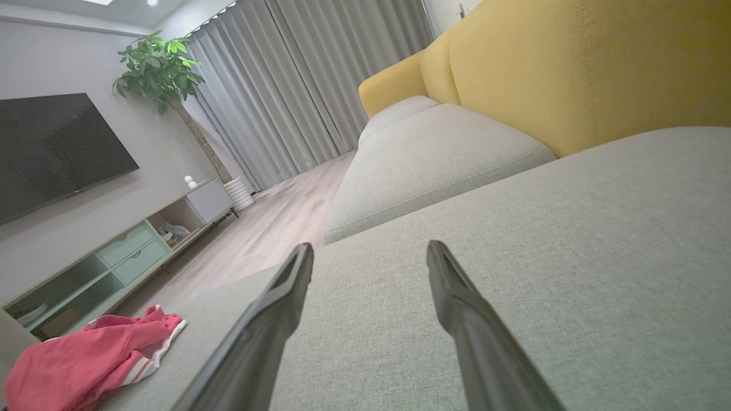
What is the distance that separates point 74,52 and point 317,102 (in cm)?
228.4

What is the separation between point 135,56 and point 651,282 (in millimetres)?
3744

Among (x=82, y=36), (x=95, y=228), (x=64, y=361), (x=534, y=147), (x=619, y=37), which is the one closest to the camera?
(x=64, y=361)

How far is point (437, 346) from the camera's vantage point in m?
0.219

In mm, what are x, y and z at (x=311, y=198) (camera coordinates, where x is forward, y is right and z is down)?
(2412, -467, -254)

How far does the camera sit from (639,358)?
159mm

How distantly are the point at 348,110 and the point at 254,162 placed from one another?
1.477 m

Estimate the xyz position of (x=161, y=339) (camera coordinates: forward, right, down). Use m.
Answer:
(0.421, -0.312, 0.169)

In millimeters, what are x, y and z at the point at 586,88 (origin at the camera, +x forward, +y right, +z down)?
(476, 384, -244)

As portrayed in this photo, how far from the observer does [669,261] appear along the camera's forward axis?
0.645 feet

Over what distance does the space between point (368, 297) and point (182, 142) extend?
3.639m

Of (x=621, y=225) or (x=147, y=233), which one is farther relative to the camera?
(x=147, y=233)

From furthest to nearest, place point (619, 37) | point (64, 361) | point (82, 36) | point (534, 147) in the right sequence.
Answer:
point (82, 36) > point (534, 147) > point (619, 37) > point (64, 361)

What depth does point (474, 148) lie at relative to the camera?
653 millimetres

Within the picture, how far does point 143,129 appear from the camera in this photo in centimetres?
270.9

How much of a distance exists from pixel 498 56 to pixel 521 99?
165mm

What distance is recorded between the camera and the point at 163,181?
2738mm

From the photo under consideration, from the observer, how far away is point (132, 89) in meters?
2.680

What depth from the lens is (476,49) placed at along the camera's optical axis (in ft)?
3.057

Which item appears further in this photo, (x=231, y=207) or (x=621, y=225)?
(x=231, y=207)

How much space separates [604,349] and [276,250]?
169.8 centimetres

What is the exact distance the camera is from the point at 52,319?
5.280ft

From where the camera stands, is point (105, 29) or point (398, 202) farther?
point (105, 29)
